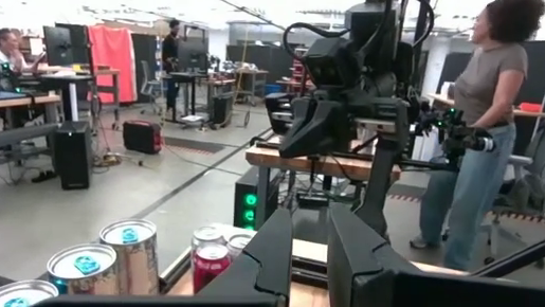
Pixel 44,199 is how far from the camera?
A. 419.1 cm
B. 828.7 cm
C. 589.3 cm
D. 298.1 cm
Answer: D.
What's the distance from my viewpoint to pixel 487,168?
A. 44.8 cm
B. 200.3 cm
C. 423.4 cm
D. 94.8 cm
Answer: B.
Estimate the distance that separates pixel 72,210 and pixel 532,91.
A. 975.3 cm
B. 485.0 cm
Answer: B.
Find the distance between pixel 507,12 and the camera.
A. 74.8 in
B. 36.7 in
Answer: A.
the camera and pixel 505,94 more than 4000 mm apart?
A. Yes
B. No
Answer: B.
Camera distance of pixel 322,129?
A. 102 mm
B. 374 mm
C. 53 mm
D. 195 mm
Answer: B.
